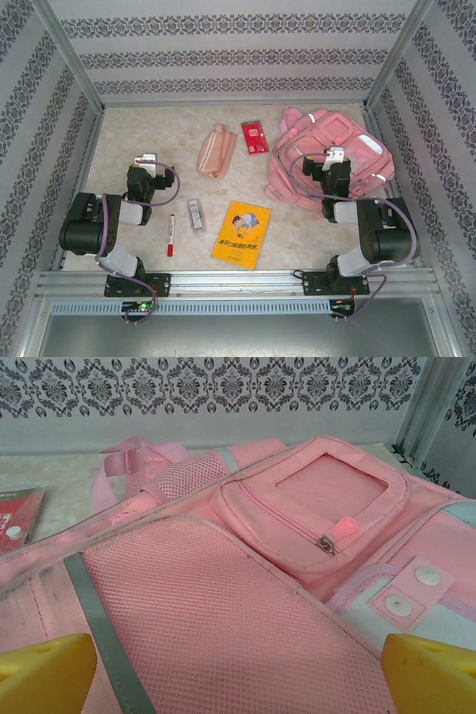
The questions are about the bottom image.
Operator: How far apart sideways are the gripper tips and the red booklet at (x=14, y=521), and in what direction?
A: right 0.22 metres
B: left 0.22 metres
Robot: B
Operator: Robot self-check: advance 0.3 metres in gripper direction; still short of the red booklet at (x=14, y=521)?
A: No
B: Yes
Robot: A
